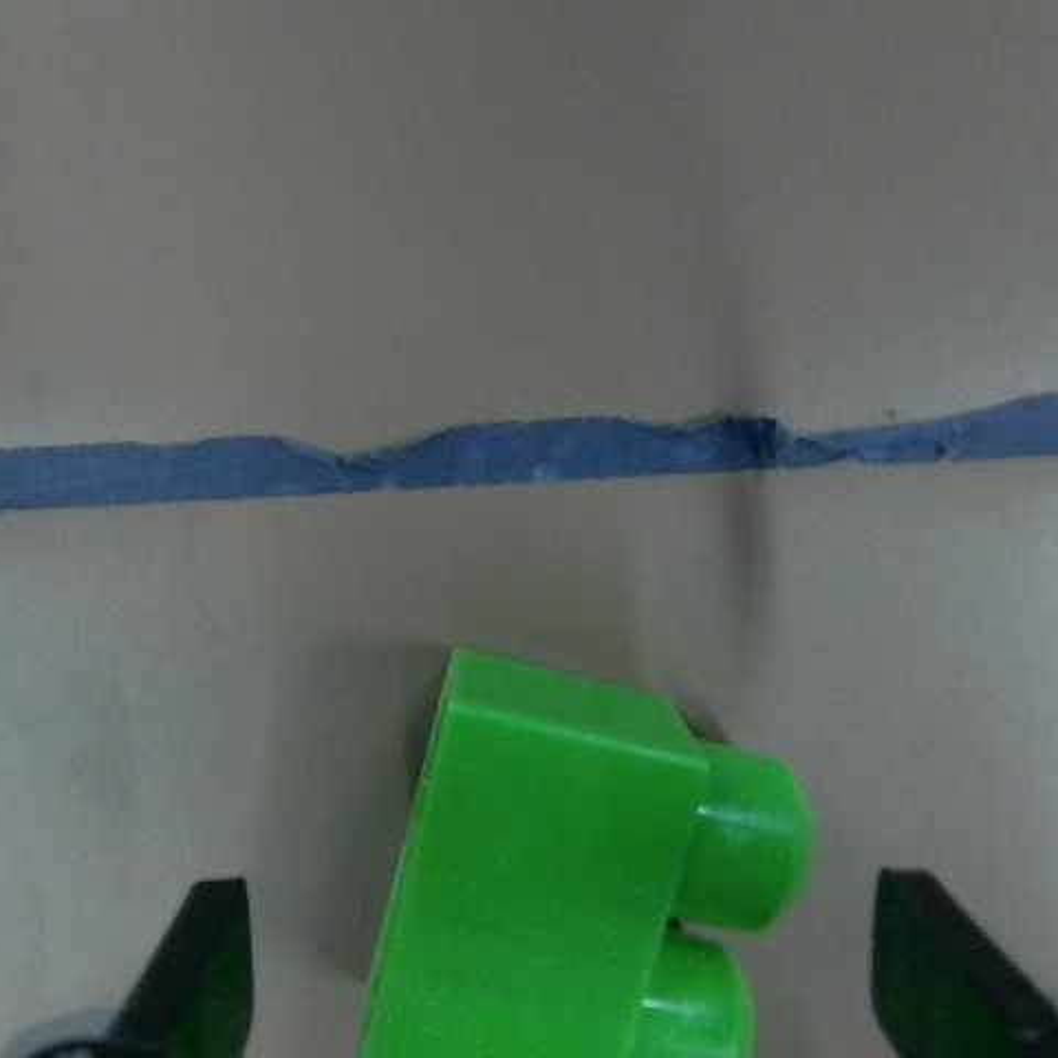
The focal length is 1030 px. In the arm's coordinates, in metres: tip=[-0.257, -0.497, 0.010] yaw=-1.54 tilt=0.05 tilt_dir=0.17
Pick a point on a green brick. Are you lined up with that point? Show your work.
Green brick: at (545, 880)
Going straight down, the gripper lands at: (556, 898)
Gap right in the image ~ -0.003 m
Gap up in the image ~ 0.010 m
Image right, in the arm's axes = (cos(yaw), sin(yaw)) = (cos(-1.54), sin(-1.54)) = (0.031, -1.000)
Image up, in the arm's axes = (-sin(yaw), cos(yaw)) = (1.000, 0.031)
Move = gap right * image right + gap up * image up = -0.003 * (0.031, -1.000) + 0.010 * (1.000, 0.031) = (0.010, 0.003) m
New position = tip + move = (-0.257, -0.497) + (0.010, 0.003) = (-0.247, -0.494) m
Length of the move = sqrt(0.010**2 + 0.003**2) = 0.010 m
Lined up (within 0.02 m)? 0.010 < 0.02, so yes
